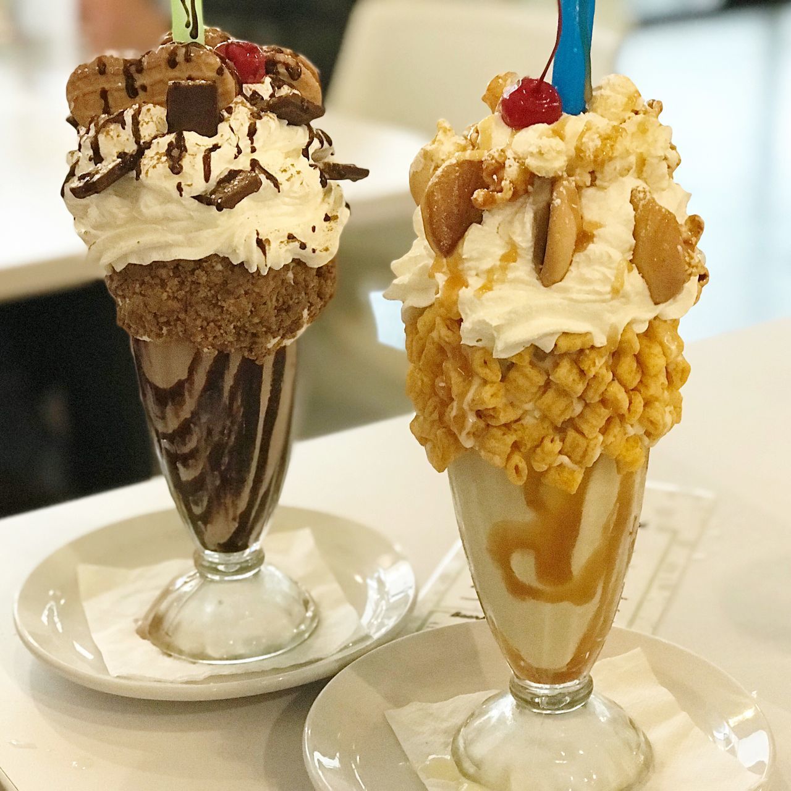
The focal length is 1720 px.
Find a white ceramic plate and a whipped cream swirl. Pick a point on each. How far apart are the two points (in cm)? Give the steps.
White ceramic plate: at (165, 541), depth ~ 82.0 cm
Whipped cream swirl: at (508, 232), depth ~ 57.8 cm
Gap across the image ~ 19.3 cm
Depth gap = 82.0 - 57.8 = 24.2 cm
Distance = sqrt(gap across the image**2 + depth gap**2) = sqrt(19.3**2 + 24.2**2) = 31.0 cm
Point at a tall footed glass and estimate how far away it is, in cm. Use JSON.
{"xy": [222, 499], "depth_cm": 73.7}
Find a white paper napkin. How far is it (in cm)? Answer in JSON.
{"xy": [146, 582], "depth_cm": 78.4}
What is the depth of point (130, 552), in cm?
80.9
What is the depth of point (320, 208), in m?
0.693
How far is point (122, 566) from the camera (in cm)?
79.8
